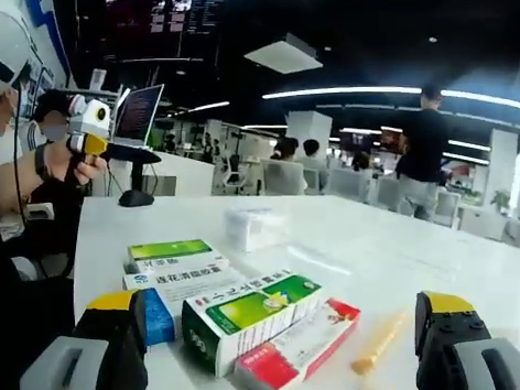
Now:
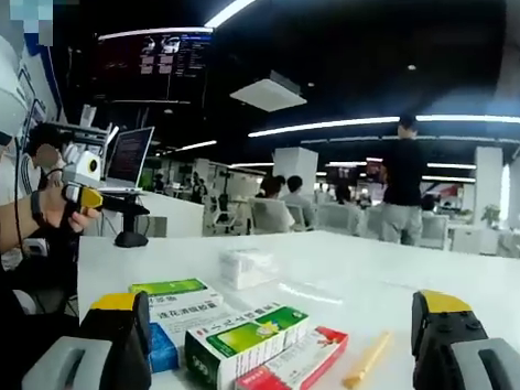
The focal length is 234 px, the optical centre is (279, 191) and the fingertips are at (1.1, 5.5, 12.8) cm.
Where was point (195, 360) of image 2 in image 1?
[192, 335]
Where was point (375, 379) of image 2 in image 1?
[387, 364]
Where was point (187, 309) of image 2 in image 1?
[189, 273]
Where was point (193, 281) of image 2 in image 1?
[197, 242]
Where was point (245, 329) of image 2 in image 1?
[250, 300]
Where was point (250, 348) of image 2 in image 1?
[255, 324]
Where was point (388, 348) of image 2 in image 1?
[404, 328]
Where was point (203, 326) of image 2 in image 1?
[204, 295]
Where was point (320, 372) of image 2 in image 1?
[328, 353]
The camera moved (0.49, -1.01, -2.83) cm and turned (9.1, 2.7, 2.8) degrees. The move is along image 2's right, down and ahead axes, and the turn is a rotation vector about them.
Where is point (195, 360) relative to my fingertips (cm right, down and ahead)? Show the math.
Same point in image 1: (192, 335)
Lens distortion: too large to triangulate
Depth by eye ≈ 15.2 cm
Right of the camera ≈ -7.2 cm
Down from the camera ≈ 14.5 cm
From the fingertips = (right, down, depth) - fingertips = (-7.2, 14.5, 15.2) - (1.1, 5.5, 12.8) = (-8.3, 9.0, 2.4) cm
Between the fingers? no
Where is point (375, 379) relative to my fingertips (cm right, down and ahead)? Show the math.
Same point in image 1: (387, 364)
Lens distortion: too large to triangulate
Depth by eye ≈ 15.8 cm
Right of the camera ≈ 9.3 cm
Down from the camera ≈ 18.3 cm
From the fingertips = (right, down, depth) - fingertips = (9.3, 18.3, 15.8) - (1.1, 5.5, 12.8) = (8.2, 12.8, 3.0) cm
Between the fingers? no
